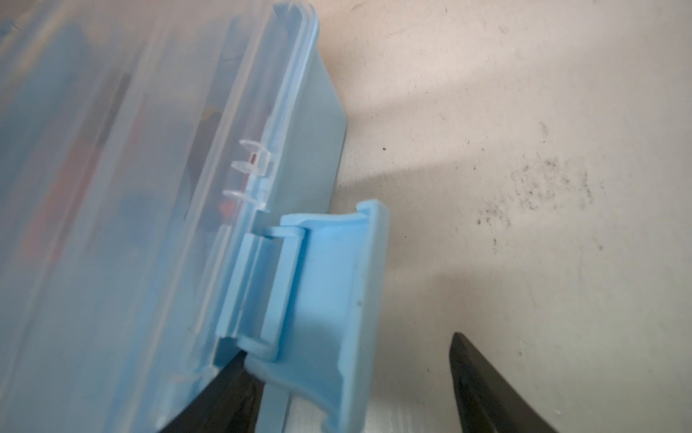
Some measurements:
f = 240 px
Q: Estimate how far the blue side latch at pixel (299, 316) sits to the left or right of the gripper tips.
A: Left: 0.7 inches.
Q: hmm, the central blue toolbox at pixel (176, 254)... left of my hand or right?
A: Left.
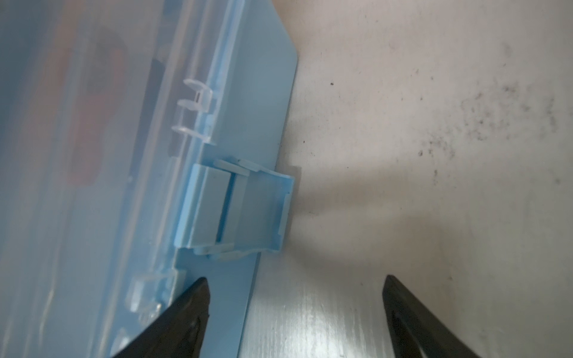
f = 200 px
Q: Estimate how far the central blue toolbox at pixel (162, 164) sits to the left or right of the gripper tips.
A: Left: 2.0 inches.
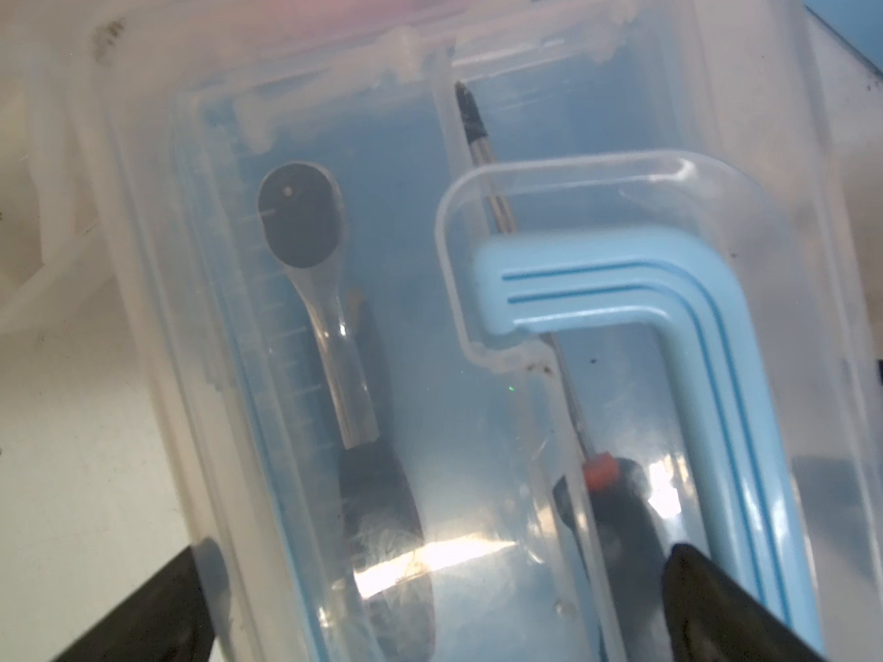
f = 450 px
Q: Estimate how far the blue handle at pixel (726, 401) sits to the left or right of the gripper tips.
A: Right: 2.0 inches.
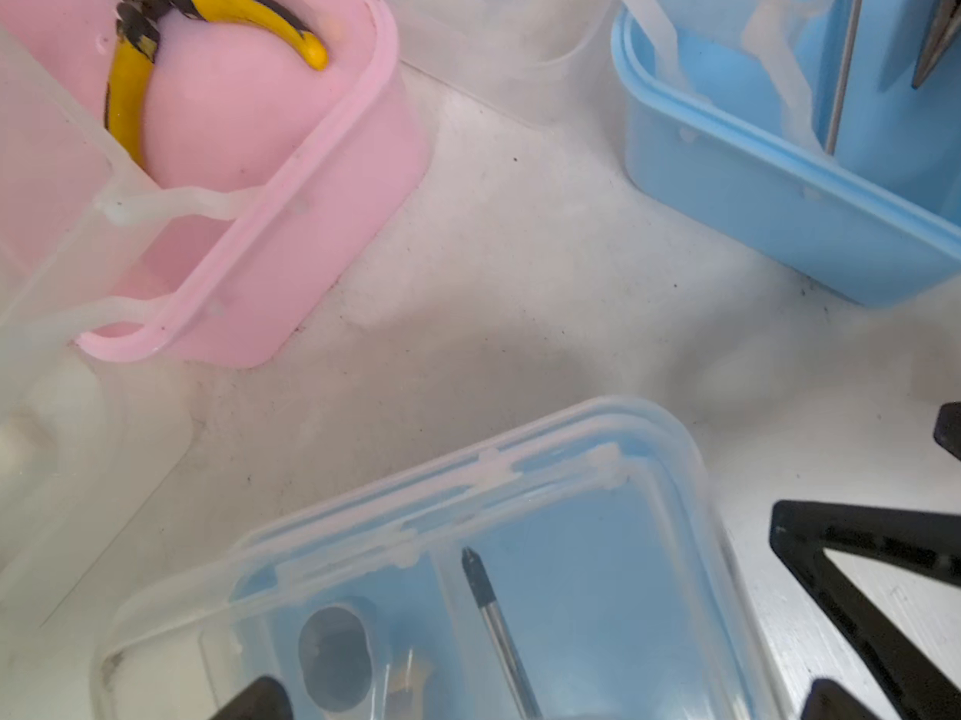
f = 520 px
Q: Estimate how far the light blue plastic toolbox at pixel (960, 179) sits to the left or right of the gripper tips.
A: Right: 7.1 inches.
